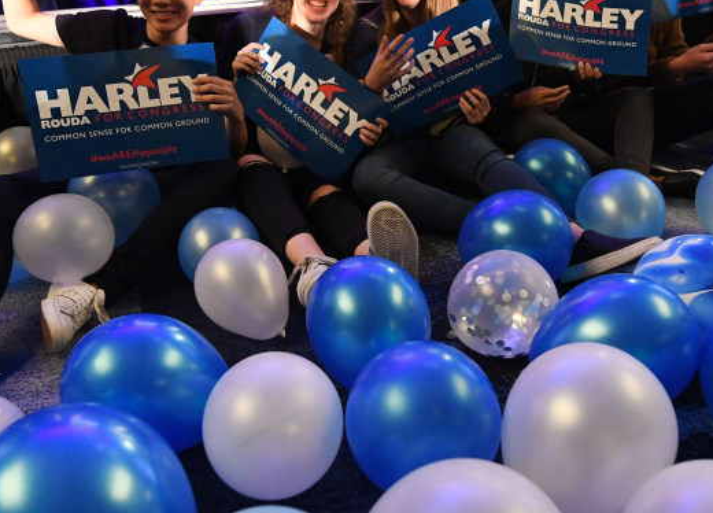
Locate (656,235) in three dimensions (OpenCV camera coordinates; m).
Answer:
(0.77, -0.05, 1.71)

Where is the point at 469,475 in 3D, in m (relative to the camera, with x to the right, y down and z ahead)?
(0.11, 0.21, 0.66)

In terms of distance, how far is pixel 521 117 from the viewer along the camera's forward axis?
215 centimetres

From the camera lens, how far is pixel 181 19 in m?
1.85

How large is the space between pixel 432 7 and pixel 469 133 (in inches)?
17.3

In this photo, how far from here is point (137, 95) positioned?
1724mm

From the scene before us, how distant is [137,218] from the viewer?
6.00ft

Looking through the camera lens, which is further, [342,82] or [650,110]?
[650,110]

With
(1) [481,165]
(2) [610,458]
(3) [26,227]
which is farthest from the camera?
(1) [481,165]

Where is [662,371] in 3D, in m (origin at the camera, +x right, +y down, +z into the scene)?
(0.46, 0.17, 1.00)

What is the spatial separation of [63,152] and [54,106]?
0.11 m

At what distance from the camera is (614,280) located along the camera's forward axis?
105 centimetres

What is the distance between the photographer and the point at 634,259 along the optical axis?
1553mm

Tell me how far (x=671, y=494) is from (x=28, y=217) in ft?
4.56

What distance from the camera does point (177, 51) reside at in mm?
1711

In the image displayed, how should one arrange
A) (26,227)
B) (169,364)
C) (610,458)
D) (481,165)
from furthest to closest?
(481,165), (26,227), (169,364), (610,458)

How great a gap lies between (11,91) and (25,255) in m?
1.08

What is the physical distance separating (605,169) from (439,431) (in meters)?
1.44

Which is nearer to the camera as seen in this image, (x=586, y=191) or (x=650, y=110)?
(x=586, y=191)

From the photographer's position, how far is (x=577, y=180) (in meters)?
1.89

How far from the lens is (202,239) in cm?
160

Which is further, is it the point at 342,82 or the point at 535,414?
the point at 342,82

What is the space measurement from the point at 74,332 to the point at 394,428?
889 millimetres
